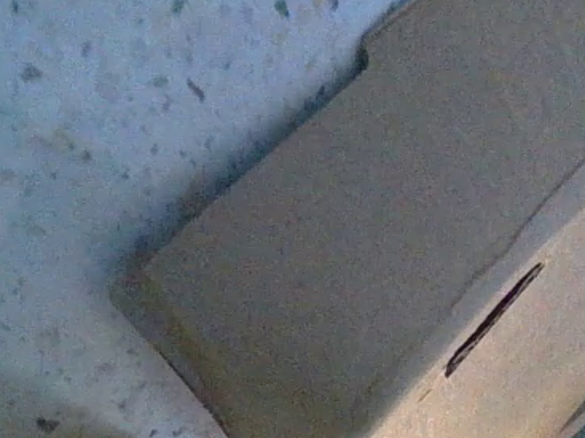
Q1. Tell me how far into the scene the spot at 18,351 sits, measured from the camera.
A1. It's roughly 6.7 cm from the lens.

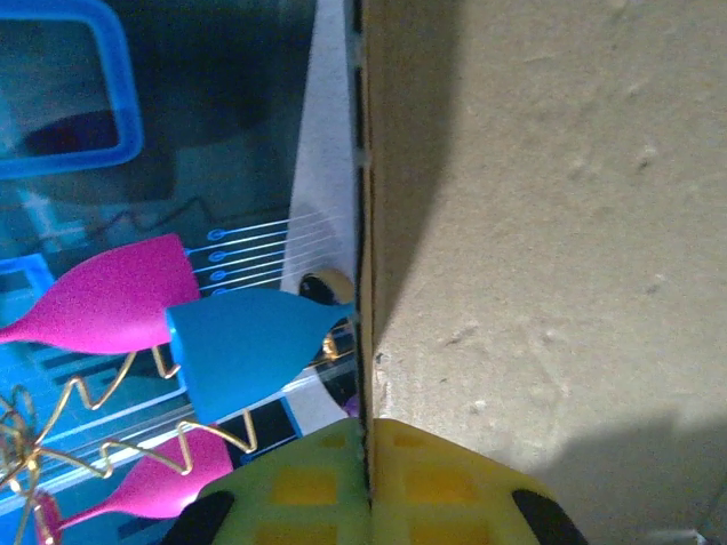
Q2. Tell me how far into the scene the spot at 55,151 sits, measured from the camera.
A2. It's roughly 34.1 cm from the lens.

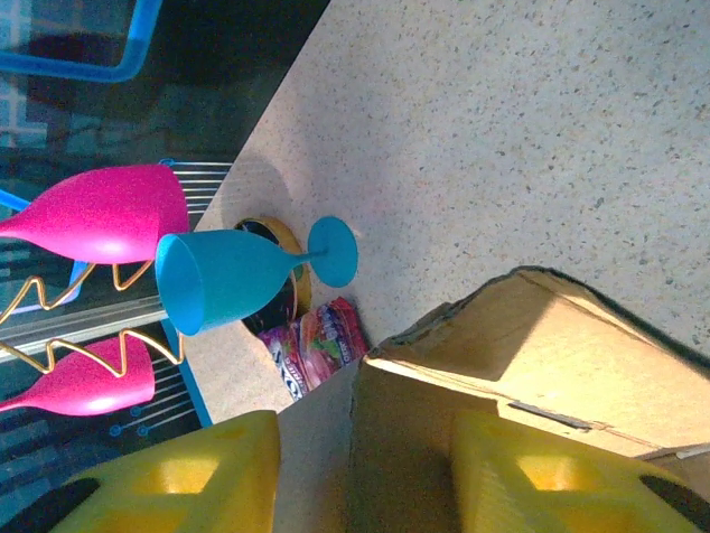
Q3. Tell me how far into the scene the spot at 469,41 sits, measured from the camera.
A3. It's roughly 31.5 cm from the lens.

